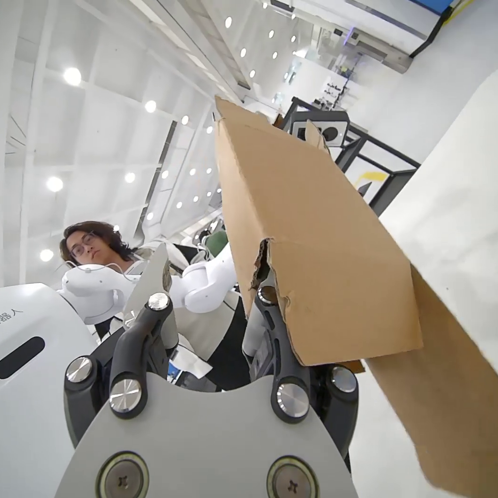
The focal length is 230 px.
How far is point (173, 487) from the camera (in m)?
0.045
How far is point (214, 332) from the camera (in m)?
0.804
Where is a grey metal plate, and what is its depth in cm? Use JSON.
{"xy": [218, 445], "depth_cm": 5.2}
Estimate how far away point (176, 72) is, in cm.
369.3
